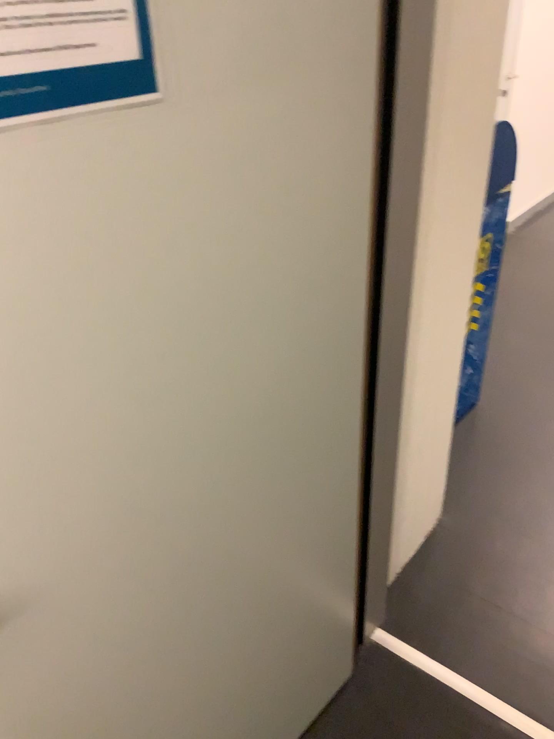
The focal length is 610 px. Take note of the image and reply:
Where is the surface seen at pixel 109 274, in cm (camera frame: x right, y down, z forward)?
(-17, -9, 61)

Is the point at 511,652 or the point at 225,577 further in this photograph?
the point at 511,652

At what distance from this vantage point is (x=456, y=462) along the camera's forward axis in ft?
7.17

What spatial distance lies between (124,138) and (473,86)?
0.90 metres

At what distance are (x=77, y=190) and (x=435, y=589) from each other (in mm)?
1541

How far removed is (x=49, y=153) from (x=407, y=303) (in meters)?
0.76

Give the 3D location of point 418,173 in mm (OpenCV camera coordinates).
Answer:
(237, -313, 1018)

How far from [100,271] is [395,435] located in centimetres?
84

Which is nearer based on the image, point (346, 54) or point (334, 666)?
point (346, 54)

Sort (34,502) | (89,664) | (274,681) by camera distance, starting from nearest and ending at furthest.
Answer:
1. (34,502)
2. (89,664)
3. (274,681)

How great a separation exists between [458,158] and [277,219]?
66cm

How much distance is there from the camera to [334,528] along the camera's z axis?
1144 mm

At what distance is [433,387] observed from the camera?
1.50 m

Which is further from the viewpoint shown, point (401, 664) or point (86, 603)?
point (401, 664)

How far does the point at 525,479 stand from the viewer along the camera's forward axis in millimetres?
2090

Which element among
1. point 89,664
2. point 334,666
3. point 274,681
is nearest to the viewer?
point 89,664

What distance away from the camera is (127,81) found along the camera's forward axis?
56 cm

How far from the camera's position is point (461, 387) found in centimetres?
215

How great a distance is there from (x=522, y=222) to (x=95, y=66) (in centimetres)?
321

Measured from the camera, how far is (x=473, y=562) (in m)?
1.79

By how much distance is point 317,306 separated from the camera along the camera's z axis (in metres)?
0.89

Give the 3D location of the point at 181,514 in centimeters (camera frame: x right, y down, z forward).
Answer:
(-12, 20, 80)

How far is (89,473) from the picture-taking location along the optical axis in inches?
26.1
